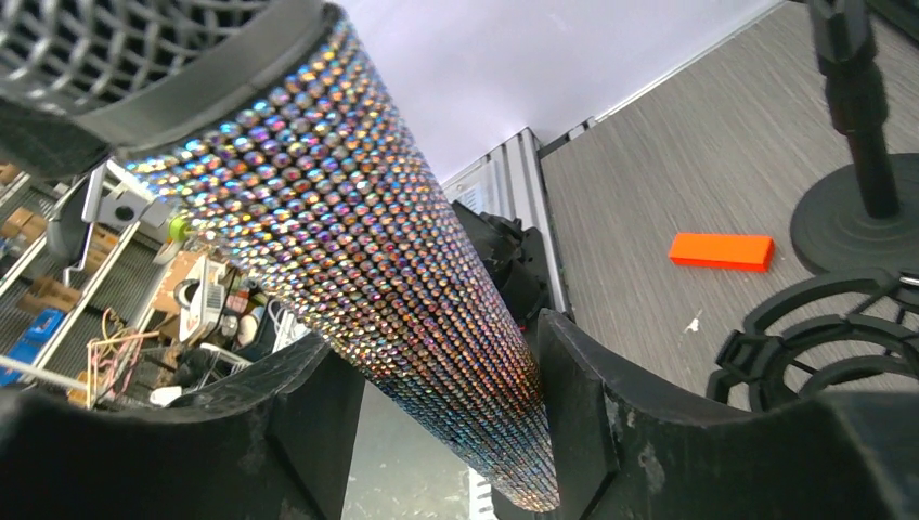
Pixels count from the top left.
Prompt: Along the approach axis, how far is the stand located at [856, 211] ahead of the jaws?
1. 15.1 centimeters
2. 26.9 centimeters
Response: 1. 15.1 centimeters

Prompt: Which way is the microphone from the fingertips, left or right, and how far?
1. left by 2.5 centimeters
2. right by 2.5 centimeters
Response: 1. left by 2.5 centimeters

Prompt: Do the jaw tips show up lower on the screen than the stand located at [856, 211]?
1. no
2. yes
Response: 2. yes

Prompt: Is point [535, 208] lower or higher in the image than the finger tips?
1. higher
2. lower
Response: 1. higher

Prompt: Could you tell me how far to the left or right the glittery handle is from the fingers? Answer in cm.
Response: left by 1.9 centimeters

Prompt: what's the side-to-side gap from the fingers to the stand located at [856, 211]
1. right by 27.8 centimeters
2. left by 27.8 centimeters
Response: 1. right by 27.8 centimeters

